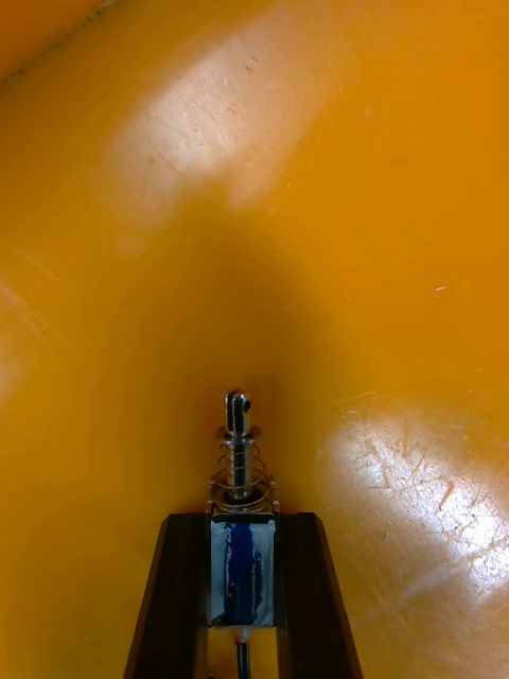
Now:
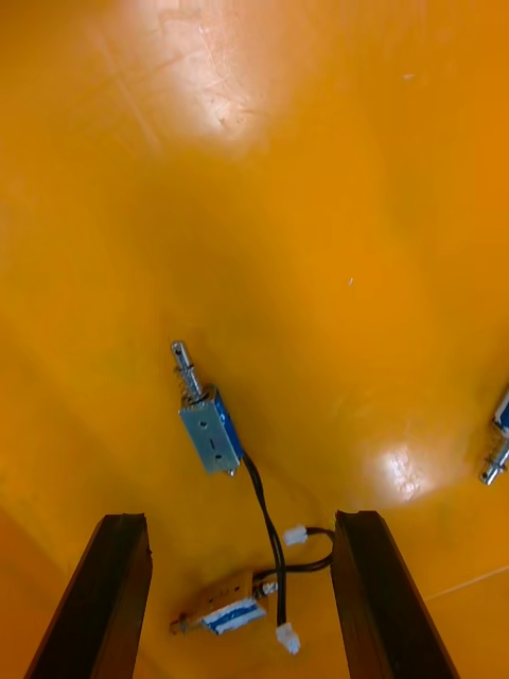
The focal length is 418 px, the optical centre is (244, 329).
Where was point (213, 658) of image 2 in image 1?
out of view
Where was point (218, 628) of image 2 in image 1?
out of view
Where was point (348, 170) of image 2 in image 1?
[369, 405]
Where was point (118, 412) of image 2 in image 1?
out of view
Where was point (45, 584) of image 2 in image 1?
out of view
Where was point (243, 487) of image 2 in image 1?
out of view
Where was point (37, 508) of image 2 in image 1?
out of view
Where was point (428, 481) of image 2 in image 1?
out of view
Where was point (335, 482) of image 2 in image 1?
out of view
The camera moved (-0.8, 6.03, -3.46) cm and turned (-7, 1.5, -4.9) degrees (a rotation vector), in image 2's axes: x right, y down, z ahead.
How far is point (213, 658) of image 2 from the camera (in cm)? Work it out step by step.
In image 1: out of view, so can't triangulate
Depth ≈ 21.5 cm
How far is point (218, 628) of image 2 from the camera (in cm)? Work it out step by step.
In image 1: out of view, so can't triangulate
Depth ≈ 18.9 cm
